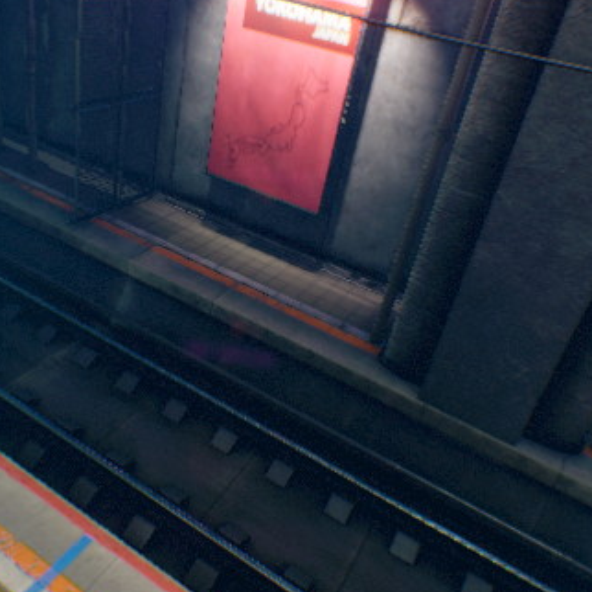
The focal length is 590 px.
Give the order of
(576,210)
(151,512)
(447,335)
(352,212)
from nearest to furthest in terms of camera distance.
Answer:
(576,210) → (151,512) → (447,335) → (352,212)

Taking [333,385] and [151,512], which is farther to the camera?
[333,385]

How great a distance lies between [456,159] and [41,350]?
25.3 ft

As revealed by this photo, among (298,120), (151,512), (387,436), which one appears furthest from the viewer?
(298,120)

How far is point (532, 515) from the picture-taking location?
915 centimetres

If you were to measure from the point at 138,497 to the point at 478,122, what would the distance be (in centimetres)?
682

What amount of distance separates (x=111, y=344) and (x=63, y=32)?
26.1 feet

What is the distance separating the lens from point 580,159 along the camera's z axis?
23.1ft

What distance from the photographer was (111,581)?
6.08m

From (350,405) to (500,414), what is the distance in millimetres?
2346

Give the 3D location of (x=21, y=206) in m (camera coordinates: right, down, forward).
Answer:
(-5.91, -1.94, 12.10)

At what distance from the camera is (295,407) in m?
10.2

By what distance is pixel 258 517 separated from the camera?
8547 mm

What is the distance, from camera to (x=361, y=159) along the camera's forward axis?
1114cm

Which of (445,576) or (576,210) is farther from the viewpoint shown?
(445,576)

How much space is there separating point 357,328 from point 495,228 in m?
3.61

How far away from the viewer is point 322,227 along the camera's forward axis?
12.2m

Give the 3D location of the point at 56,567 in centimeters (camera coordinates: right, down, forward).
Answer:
(-247, 274, 607)

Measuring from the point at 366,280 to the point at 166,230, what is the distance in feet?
14.3

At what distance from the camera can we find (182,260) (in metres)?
11.6

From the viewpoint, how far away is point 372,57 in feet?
33.7

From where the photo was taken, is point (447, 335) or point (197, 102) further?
point (197, 102)

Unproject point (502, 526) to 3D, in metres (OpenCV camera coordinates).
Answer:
(2.97, 3.31, 9.09)
